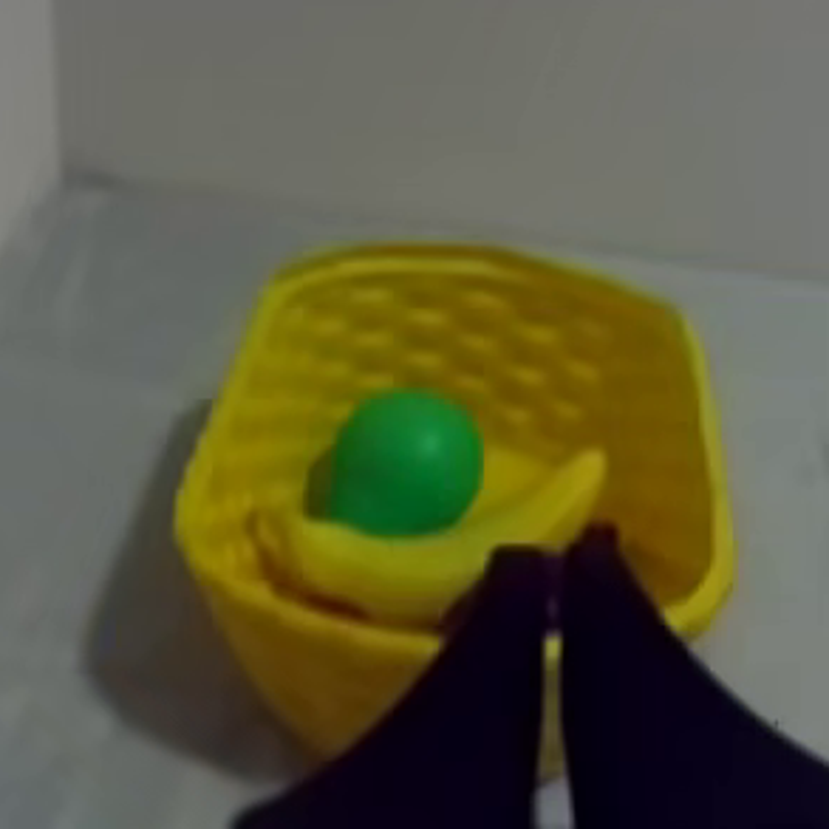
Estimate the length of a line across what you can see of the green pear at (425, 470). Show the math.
Physical size ≈ 6.5 cm
Endpoints: (335, 441), (480, 489)
Size in pixels = sqrt((480 - 335)^2 + (489 - 441)^2) = 153 px
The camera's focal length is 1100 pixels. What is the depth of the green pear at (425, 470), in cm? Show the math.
Depth = focal length * physical size / size in pixels = 1100 * 6.5 / 153 = 46.7 cm
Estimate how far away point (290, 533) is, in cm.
41.7
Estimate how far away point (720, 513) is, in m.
0.363
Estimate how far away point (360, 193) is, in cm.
72.4
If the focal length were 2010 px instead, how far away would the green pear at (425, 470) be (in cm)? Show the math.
Depth = focal length * physical size / size in pixels = 2010 * 6.5 / 153 = 85.4 cm
